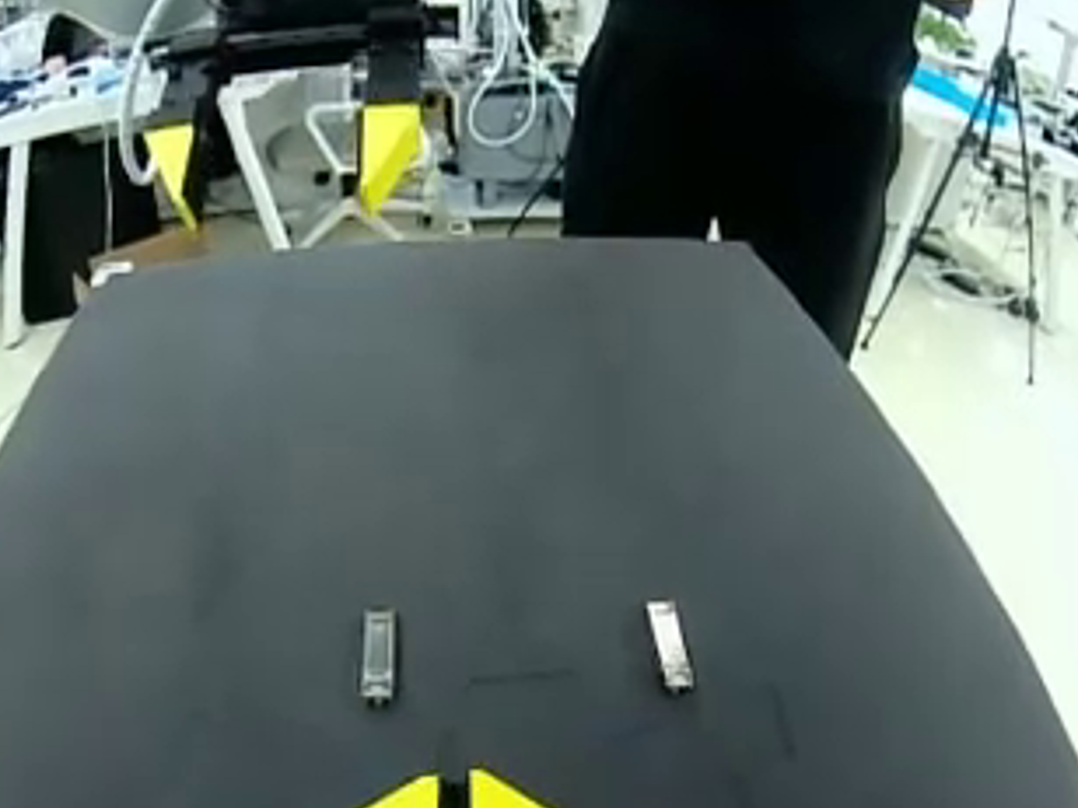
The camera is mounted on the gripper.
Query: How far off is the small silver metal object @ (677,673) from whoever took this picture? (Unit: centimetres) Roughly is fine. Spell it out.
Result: thirty-five centimetres
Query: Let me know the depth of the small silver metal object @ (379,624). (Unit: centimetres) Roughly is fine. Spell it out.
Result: thirty-seven centimetres
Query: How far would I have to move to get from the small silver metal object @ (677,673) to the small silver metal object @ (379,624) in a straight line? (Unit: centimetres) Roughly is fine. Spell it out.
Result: fifteen centimetres
